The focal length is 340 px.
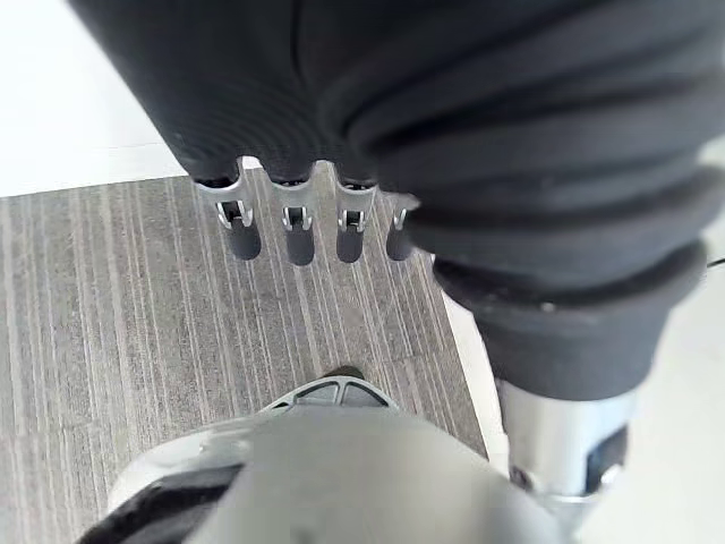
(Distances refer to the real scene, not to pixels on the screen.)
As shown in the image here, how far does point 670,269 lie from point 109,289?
1.931 feet

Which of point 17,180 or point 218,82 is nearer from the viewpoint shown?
point 218,82

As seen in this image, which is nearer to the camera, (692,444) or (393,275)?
(692,444)

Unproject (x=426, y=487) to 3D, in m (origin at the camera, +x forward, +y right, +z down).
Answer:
(0.069, 0.011, 0.041)

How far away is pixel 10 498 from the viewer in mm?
415

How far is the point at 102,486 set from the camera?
17.25 inches

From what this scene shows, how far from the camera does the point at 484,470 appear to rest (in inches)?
3.07

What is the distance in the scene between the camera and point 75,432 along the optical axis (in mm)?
442

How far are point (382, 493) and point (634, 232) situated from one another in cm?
6.2

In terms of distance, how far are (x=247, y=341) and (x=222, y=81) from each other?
1.580 ft

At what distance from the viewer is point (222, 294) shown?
504mm

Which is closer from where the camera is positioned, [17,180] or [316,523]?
[316,523]

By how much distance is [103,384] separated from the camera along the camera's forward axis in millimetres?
457

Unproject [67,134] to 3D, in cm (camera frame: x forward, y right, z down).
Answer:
(47.9, -42.8, -20.8)

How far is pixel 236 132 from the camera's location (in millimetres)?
82

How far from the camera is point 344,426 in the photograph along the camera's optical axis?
0.088 meters

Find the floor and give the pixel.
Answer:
(112, 316)

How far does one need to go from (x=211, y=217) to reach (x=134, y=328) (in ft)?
0.616
